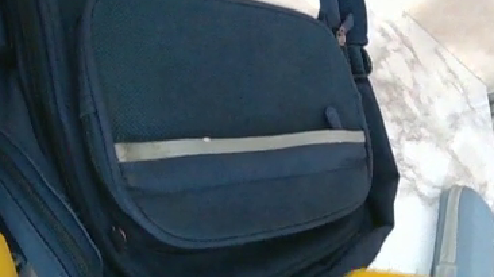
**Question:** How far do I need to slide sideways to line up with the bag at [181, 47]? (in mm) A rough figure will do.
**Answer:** 59 to the left

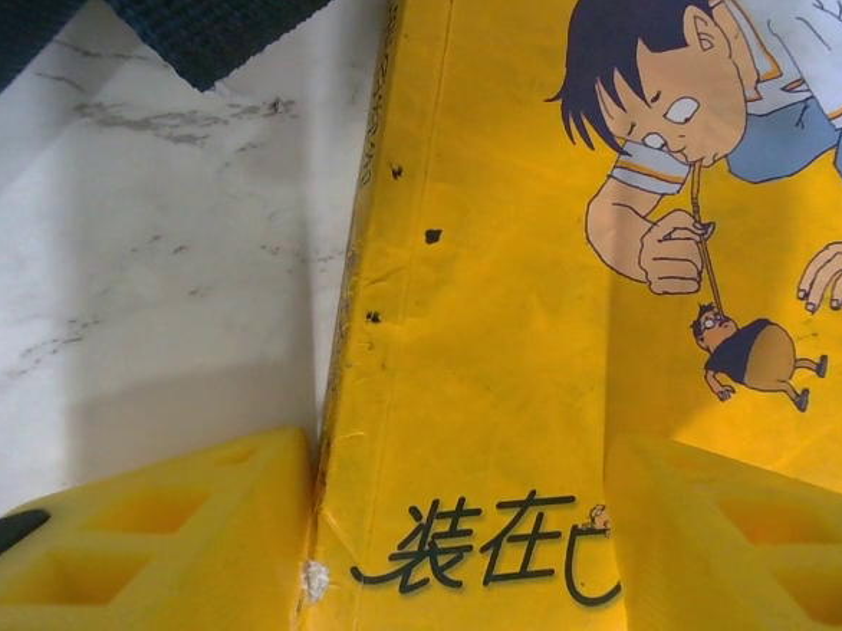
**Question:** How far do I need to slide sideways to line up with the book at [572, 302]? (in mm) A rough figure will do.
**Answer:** 20 to the right

